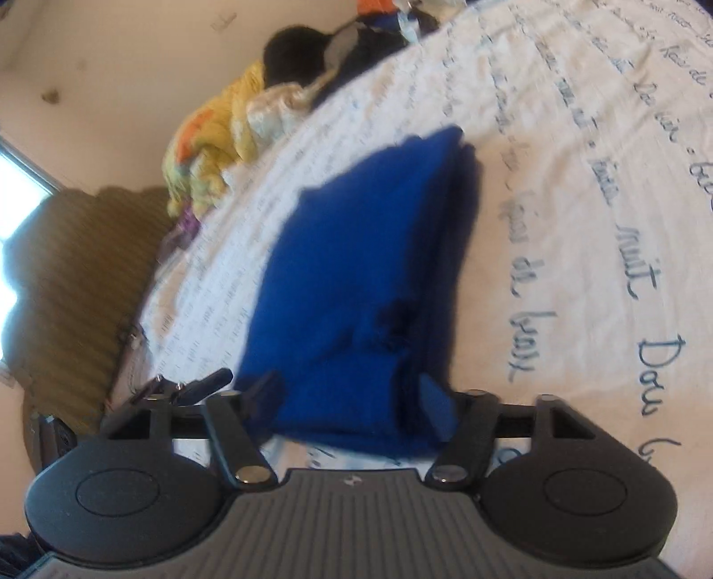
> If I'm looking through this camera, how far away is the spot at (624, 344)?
~0.110 m
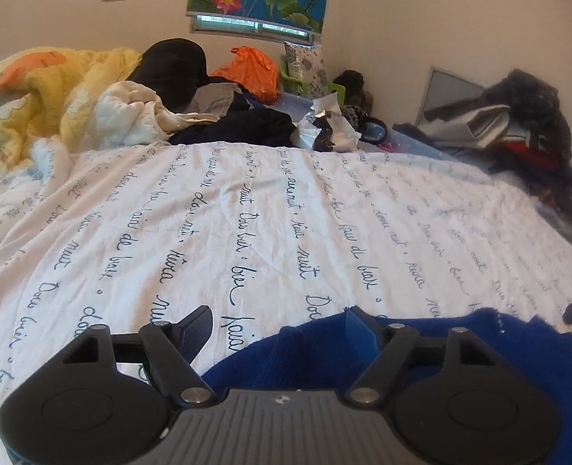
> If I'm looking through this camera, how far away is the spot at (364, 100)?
~2.433 m
